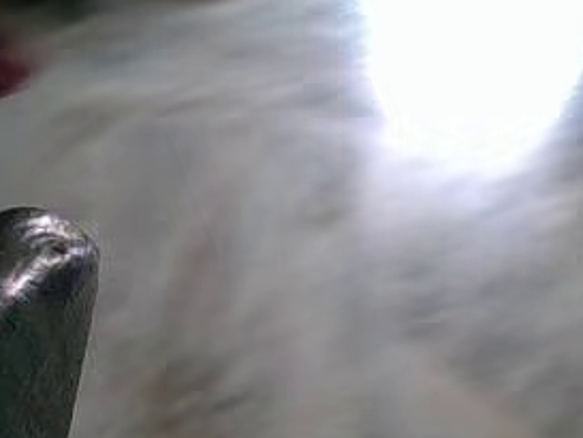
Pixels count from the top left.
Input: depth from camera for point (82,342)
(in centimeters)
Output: The camera is 10.4 cm from point (82,342).
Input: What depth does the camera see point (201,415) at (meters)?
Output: Looks like 1.084 m.
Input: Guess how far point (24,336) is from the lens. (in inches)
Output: About 3.1 in.
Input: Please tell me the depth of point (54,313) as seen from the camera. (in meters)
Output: Maybe 0.088 m.
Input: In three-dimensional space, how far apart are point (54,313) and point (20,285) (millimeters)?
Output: roughly 7 mm
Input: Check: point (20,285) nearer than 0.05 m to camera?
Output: no
